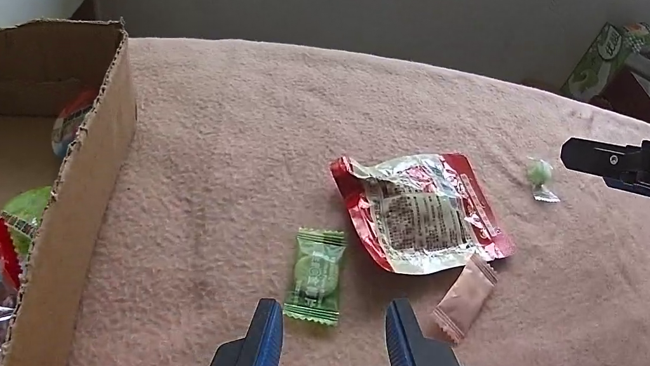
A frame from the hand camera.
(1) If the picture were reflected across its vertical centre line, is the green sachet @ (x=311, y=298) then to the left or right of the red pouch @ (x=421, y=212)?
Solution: Right
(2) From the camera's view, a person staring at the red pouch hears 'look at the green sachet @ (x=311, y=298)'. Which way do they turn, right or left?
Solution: Left
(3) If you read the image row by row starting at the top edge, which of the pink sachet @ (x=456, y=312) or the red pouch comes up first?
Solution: The red pouch
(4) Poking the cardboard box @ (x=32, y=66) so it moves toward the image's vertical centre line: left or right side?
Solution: Left
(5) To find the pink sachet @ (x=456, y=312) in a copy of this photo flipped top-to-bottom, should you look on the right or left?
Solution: Right
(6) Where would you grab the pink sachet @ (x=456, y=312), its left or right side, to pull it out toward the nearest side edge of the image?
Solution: Right
